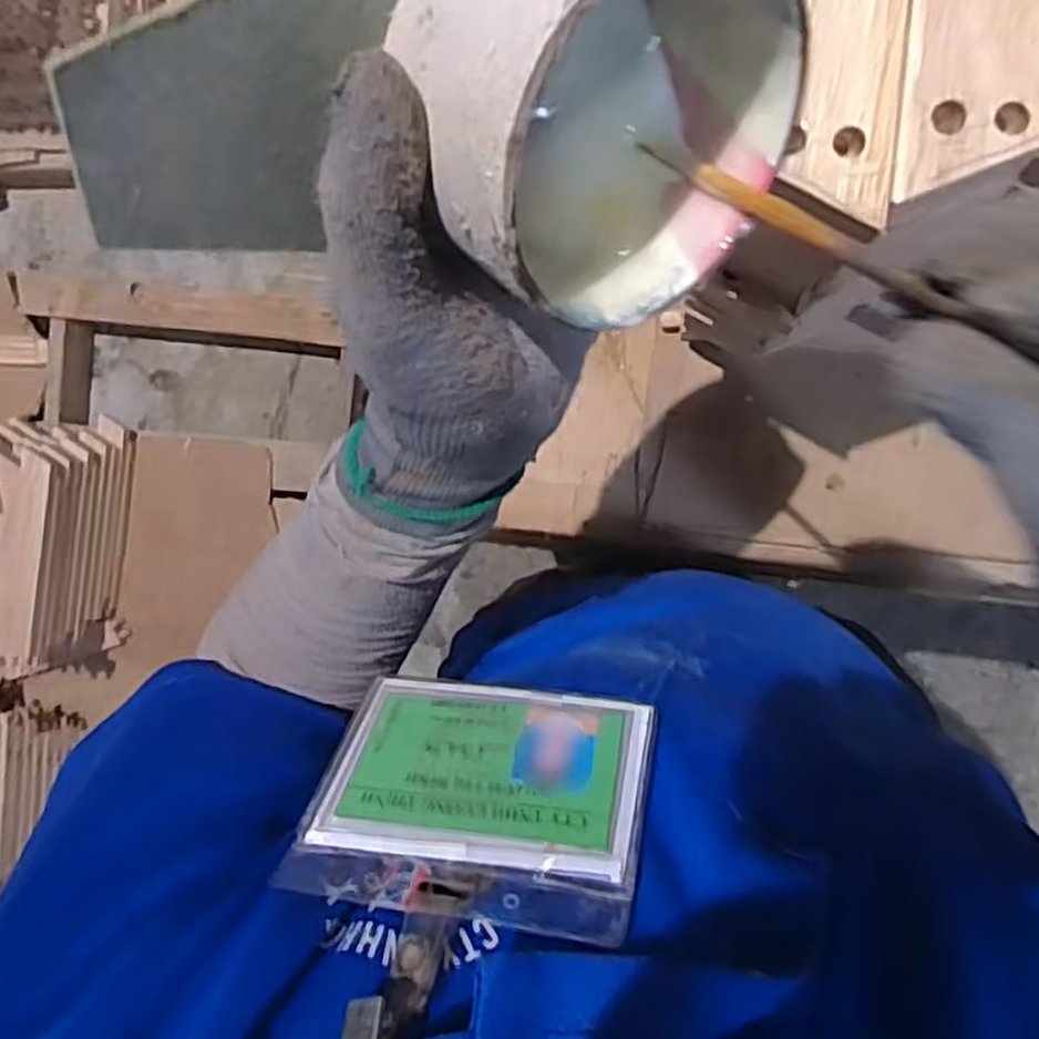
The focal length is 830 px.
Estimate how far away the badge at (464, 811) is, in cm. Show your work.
Edges: (299, 823), (636, 880)
Actual size ≈ 10.4 cm
Size in pixels = sqrt((636 - 299)^2 + (880 - 823)^2) = 342 px
Distance from the camera = focal length * actual size / size in pixels = 830 * 10.4 / 342 = 25.2 cm
